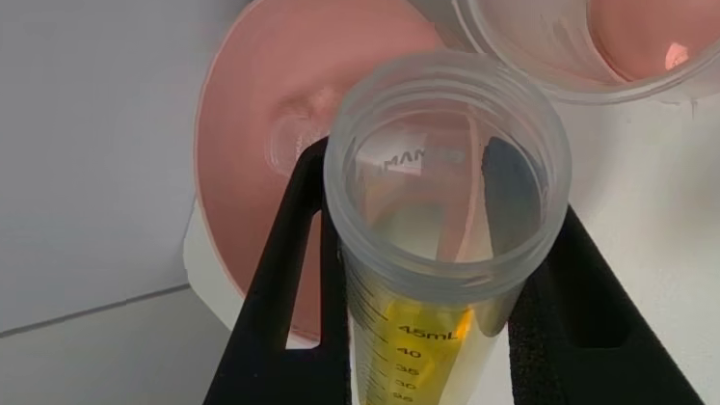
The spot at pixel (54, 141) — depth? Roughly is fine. 315 mm.
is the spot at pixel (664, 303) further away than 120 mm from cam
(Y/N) Y.
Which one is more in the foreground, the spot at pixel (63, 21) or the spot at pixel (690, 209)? The spot at pixel (690, 209).
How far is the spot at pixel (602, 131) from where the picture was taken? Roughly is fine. 253 mm.
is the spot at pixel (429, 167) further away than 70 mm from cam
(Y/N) Y.
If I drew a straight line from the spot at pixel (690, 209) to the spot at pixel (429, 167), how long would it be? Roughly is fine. 164 mm.
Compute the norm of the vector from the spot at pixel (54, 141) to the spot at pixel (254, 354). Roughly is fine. 280 mm.
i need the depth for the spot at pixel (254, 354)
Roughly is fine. 78 mm.
